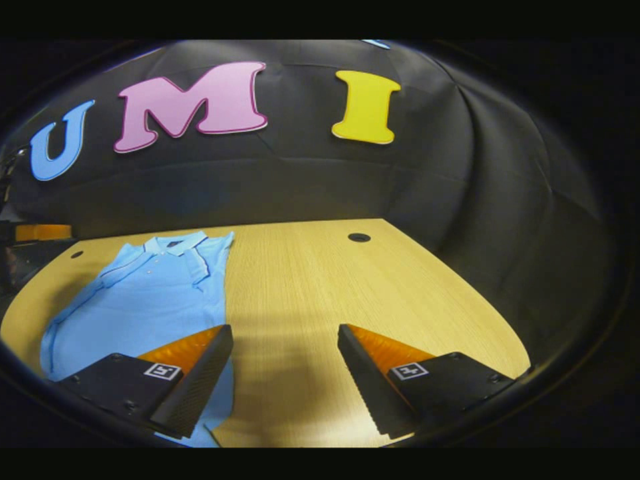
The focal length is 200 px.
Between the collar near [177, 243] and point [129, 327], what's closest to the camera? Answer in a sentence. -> Looking at the collar near [177, 243] and point [129, 327], what sits nearer the lens is point [129, 327].
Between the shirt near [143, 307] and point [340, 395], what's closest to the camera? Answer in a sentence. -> Looking at the shirt near [143, 307] and point [340, 395], what sits nearer the lens is point [340, 395].
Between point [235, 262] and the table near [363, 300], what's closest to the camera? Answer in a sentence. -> Looking at point [235, 262] and the table near [363, 300], what sits nearer the lens is the table near [363, 300].
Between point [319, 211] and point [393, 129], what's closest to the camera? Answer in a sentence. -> Looking at point [319, 211] and point [393, 129], what sits nearer the lens is point [393, 129].
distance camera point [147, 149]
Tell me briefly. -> The picture puts point [147, 149] at a depth of 291 millimeters.
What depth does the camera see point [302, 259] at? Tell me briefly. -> The distance between the lens and point [302, 259] is 398 millimeters.
